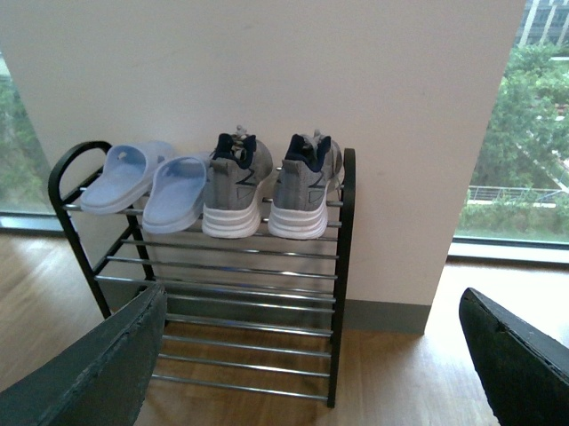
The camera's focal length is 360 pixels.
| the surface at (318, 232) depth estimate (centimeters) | 51 |
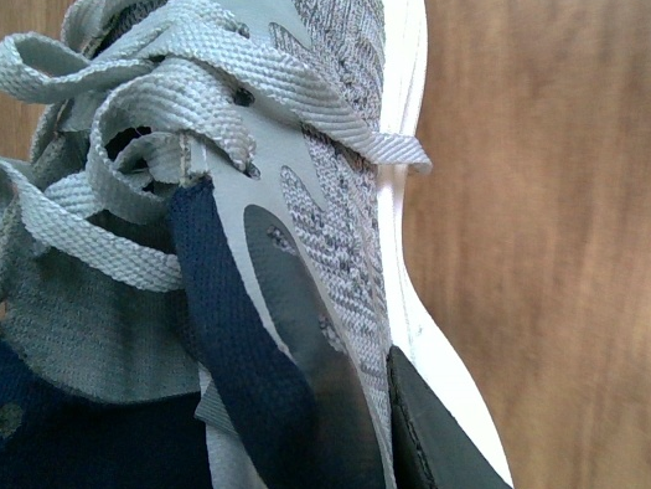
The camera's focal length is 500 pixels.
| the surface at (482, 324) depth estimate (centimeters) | 17 |
